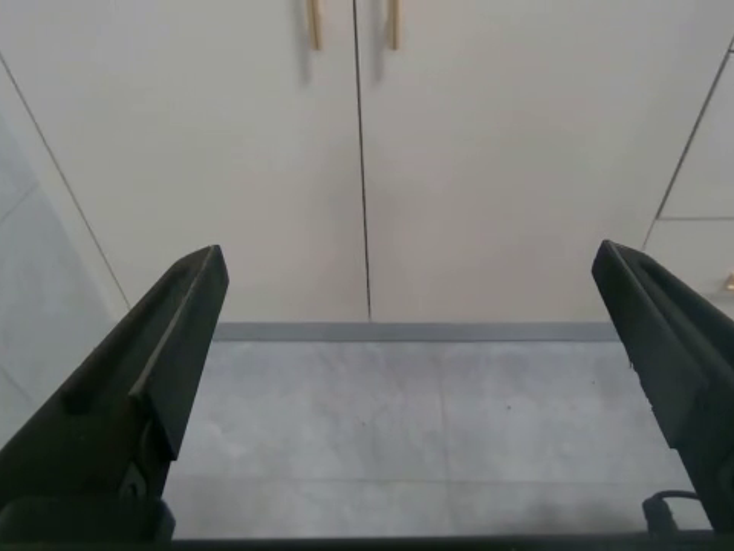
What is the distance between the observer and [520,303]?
0.794 m

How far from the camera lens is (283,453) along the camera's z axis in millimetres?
766

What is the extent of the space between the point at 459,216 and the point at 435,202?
0.138 ft

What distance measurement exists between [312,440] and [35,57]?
0.613 m

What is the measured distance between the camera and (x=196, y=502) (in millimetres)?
714

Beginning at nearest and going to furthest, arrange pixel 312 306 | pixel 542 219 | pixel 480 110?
pixel 480 110, pixel 542 219, pixel 312 306

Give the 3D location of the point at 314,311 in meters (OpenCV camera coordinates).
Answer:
(-0.086, 0.057, 0.812)

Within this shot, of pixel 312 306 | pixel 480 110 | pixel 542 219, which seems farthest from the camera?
pixel 312 306

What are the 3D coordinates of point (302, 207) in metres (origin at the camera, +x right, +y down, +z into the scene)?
(-0.088, -0.093, 0.679)

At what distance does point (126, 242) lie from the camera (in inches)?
28.42

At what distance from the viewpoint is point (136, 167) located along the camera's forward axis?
64.0 cm

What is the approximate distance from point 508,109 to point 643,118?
163 millimetres

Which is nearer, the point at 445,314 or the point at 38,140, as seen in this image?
the point at 38,140

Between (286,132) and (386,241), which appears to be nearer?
(286,132)

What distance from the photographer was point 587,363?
0.878m

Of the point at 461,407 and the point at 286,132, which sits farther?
the point at 461,407

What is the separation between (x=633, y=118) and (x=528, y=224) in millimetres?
181

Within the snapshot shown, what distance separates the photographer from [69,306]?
2.370 feet

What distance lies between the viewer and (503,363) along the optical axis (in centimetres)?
87.8

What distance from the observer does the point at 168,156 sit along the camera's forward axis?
63.0 cm

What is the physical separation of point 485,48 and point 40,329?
2.161 feet

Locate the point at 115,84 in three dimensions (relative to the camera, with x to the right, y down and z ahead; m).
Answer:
(-0.286, -0.216, 0.570)

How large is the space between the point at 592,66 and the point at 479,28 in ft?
0.449
